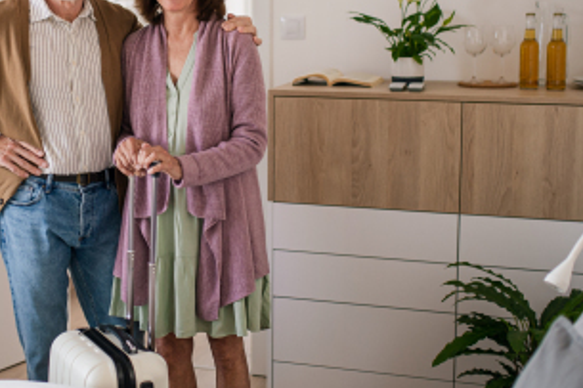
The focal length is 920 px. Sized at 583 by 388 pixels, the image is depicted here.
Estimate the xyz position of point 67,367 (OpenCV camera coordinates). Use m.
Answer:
(-0.50, 0.39, 2.04)

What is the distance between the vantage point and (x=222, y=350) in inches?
102

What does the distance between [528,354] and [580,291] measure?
9.6 inches

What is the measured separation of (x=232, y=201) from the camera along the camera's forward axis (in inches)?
96.3

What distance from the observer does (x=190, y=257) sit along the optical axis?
8.00 ft

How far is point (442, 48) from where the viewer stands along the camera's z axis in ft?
10.4

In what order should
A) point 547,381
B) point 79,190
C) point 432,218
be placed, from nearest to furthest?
point 547,381
point 79,190
point 432,218

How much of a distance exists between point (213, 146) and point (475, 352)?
0.95 metres

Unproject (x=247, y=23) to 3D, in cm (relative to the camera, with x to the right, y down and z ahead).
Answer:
(-12, -45, 243)

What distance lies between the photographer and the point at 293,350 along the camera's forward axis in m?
3.07

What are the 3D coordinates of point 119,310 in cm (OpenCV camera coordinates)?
(-46, 32, 247)

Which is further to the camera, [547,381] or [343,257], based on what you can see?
[343,257]

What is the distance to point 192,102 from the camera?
2.37 m

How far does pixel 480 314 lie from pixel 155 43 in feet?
3.87

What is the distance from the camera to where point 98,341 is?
2.09m

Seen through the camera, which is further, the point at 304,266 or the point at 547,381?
the point at 304,266

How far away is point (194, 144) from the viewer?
239 cm

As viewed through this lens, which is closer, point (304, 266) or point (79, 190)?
point (79, 190)

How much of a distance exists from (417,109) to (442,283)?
54cm

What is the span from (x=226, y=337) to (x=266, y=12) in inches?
49.0

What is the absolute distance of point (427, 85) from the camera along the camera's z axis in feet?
10.1

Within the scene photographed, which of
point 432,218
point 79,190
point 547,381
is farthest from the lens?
point 432,218

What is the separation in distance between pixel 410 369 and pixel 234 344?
67 centimetres
